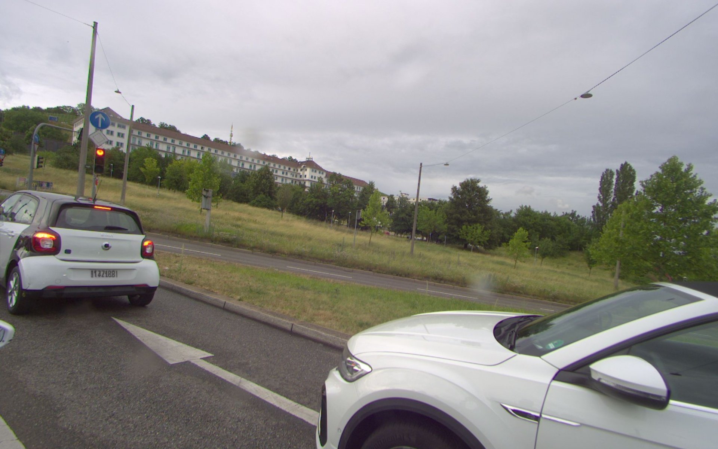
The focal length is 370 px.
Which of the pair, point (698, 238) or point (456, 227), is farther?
point (456, 227)

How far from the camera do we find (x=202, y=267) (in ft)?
34.6

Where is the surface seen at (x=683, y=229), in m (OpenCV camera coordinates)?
(22.17, -0.37, 25.39)

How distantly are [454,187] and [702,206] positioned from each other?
54116mm

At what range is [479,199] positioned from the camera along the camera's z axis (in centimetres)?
7535

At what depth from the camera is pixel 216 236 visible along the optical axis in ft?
67.9

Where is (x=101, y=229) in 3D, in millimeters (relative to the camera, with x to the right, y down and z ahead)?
(-3498, -62, 4983)

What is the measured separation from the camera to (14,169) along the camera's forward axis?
5642 cm

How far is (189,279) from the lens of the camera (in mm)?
7961

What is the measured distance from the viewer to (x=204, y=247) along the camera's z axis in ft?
63.3

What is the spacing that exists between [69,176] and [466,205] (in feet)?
244

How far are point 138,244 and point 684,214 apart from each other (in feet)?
106

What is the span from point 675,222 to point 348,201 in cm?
5930

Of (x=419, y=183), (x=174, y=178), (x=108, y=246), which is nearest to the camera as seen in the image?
(x=108, y=246)

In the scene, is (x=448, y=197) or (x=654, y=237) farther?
(x=448, y=197)

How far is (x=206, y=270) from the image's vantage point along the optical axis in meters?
10.3

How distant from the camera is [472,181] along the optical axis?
76.4 metres

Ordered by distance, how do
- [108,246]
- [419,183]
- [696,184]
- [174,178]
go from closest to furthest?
[108,246]
[696,184]
[419,183]
[174,178]

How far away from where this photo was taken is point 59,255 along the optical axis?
4634mm

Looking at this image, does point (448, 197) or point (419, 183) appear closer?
point (419, 183)

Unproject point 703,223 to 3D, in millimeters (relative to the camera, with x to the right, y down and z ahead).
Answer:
(21924, -666, 23568)

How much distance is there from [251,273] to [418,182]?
33.9 meters

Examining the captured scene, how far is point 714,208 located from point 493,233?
165 ft
